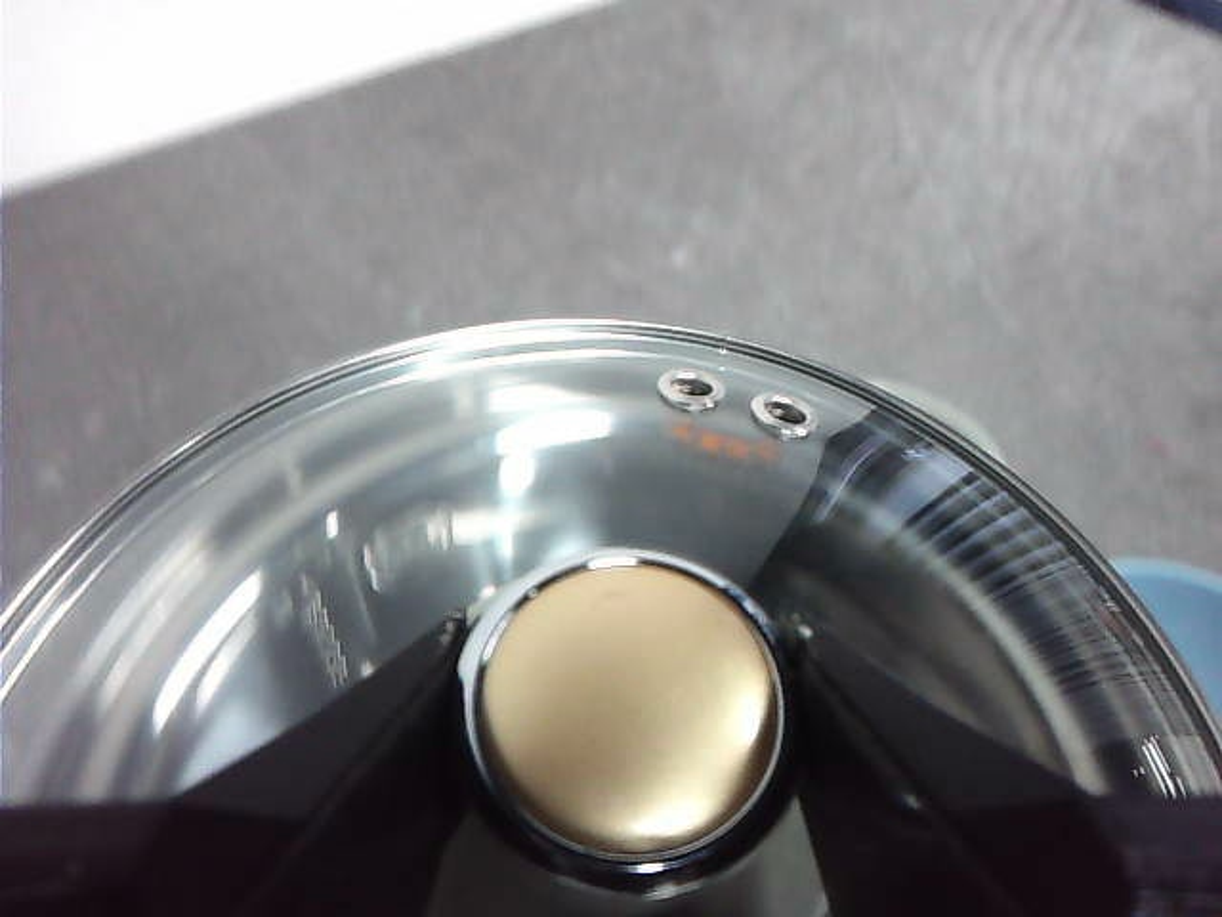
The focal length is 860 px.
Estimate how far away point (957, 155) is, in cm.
58.6
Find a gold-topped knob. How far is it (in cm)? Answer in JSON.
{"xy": [631, 696], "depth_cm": 10.2}
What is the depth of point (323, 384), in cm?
18.4
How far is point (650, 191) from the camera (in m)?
0.544
